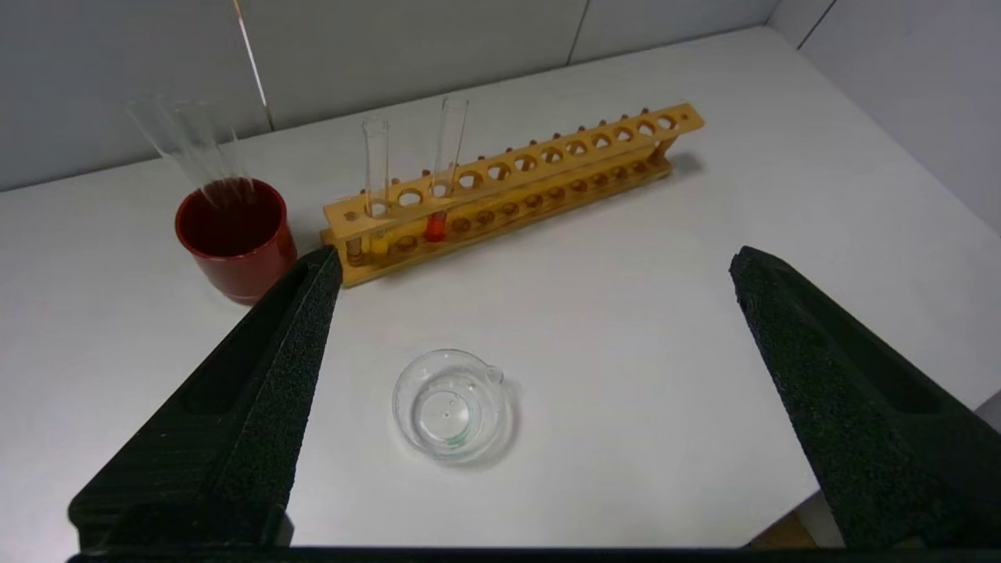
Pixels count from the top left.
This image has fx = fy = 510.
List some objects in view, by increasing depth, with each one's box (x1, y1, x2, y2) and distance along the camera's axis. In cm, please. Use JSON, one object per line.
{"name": "red cup", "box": [175, 179, 296, 305], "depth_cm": 44.7}
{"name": "wooden test tube rack", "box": [321, 103, 704, 287], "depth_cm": 55.3}

